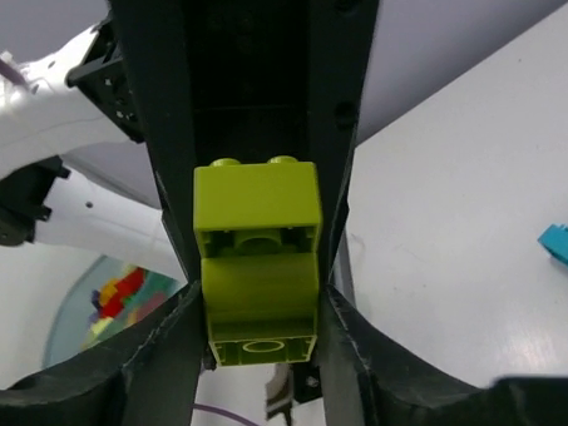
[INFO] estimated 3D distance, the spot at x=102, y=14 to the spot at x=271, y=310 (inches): 23
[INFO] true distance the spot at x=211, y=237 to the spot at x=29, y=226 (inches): 15
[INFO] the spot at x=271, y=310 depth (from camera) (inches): 5
